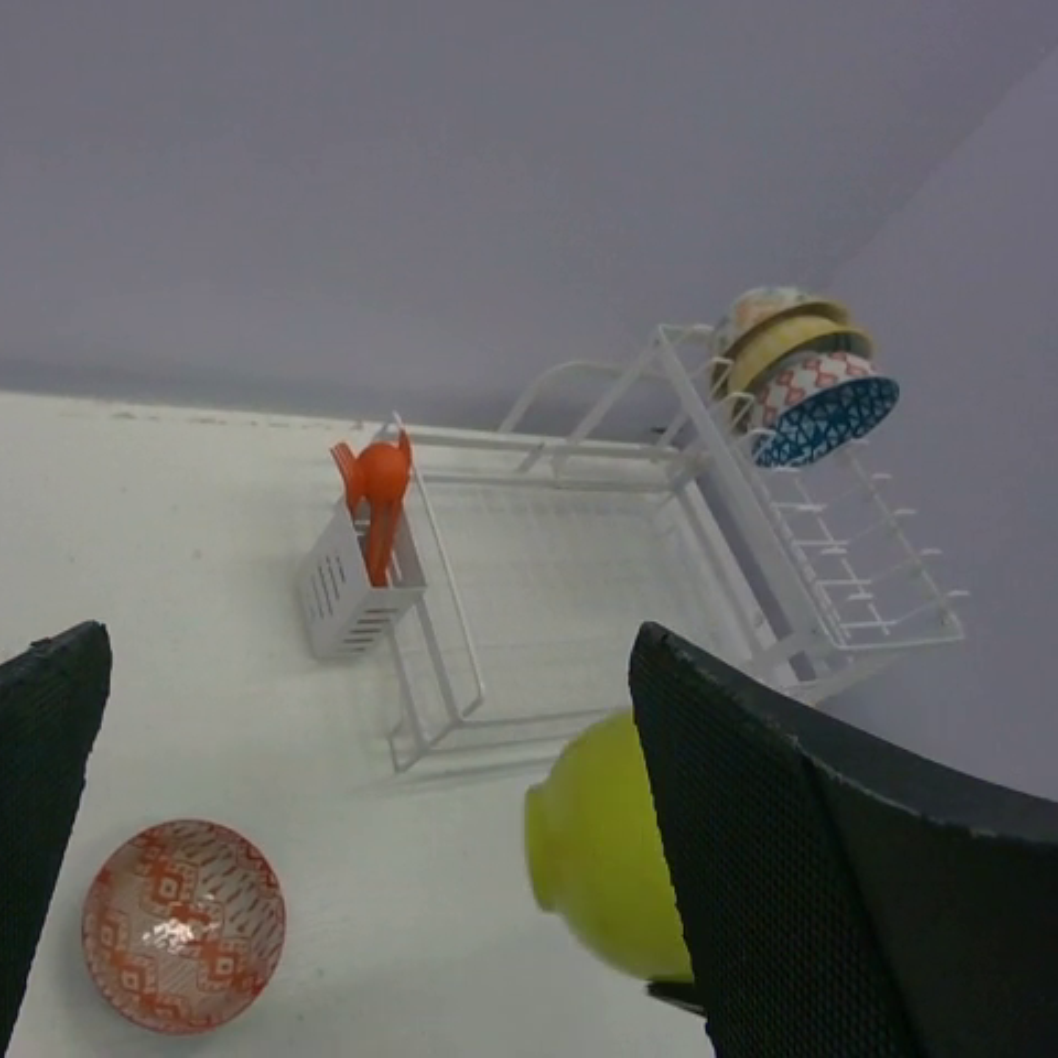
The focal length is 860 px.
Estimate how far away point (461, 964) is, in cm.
60.3
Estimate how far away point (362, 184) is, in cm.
67.3
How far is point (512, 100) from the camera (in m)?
0.647
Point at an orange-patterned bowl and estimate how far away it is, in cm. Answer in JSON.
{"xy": [184, 909], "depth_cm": 53.8}
